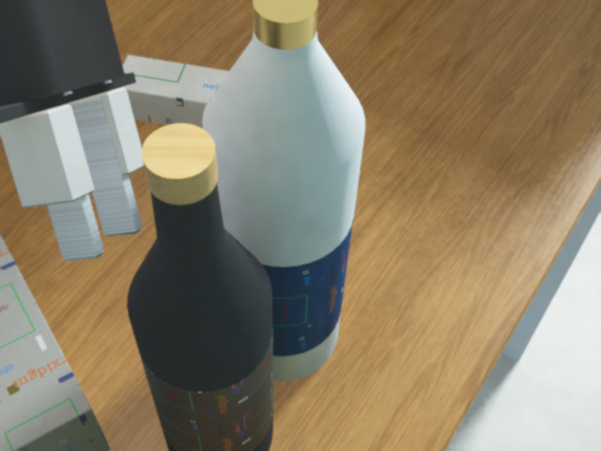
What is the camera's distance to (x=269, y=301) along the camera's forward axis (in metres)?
0.416

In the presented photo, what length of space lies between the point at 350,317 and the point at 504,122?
26.3 centimetres

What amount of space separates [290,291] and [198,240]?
148 millimetres

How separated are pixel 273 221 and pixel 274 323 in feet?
0.370

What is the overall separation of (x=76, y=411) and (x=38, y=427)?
24 millimetres

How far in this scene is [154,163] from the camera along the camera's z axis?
0.322 m

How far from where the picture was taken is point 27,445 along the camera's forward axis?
0.490m

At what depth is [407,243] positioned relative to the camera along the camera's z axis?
0.670 m

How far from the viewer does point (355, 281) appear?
0.647 metres

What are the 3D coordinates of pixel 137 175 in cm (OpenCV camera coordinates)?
(-14.4, -4.5, 70.6)

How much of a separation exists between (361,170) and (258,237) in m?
0.285

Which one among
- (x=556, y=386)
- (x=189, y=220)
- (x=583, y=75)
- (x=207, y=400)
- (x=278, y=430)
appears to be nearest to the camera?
(x=189, y=220)

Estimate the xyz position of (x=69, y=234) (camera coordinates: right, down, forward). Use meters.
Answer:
(-0.112, 0.004, 0.387)

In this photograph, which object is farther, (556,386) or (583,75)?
(556,386)

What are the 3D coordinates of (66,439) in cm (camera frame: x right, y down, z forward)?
(-15.0, 13.7, 51.2)

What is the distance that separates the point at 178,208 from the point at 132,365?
0.296 metres

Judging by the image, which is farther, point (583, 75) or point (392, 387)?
point (583, 75)

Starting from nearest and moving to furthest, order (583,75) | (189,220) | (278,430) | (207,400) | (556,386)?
1. (189,220)
2. (207,400)
3. (278,430)
4. (583,75)
5. (556,386)

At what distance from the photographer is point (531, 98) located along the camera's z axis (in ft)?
2.546

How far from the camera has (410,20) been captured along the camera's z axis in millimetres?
840

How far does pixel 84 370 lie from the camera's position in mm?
594

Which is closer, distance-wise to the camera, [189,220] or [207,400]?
[189,220]

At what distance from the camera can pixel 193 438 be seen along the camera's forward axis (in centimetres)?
48.1
